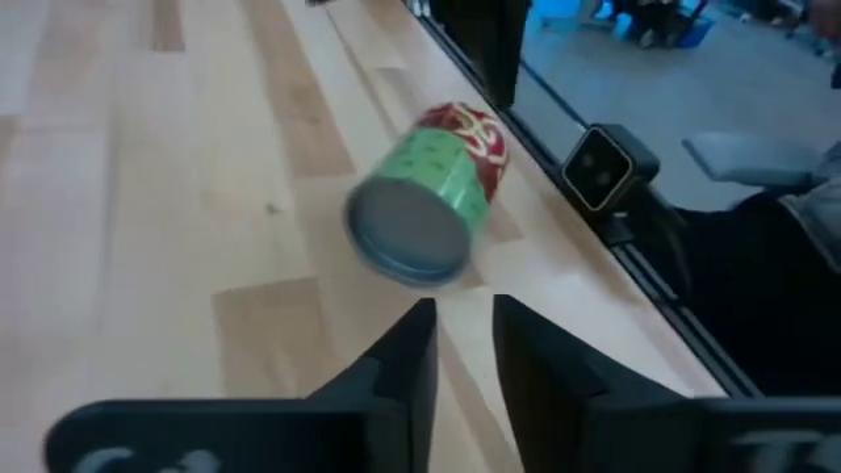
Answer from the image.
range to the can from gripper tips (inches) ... 3.8
